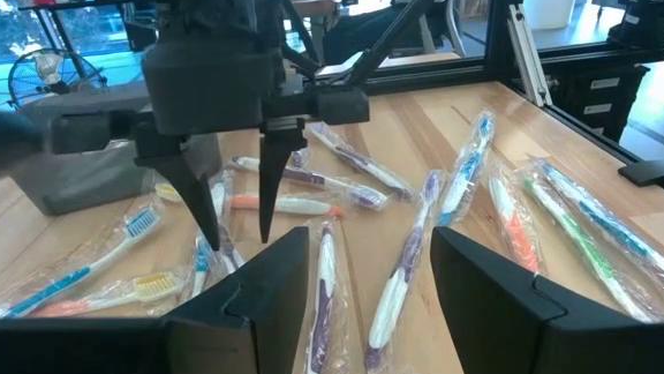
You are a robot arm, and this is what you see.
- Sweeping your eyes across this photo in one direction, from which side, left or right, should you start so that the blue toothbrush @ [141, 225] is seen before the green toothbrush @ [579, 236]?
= left
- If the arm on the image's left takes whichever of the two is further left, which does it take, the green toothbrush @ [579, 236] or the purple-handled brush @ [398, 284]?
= the purple-handled brush
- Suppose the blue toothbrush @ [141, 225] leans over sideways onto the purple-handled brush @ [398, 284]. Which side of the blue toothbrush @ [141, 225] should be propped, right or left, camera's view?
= right
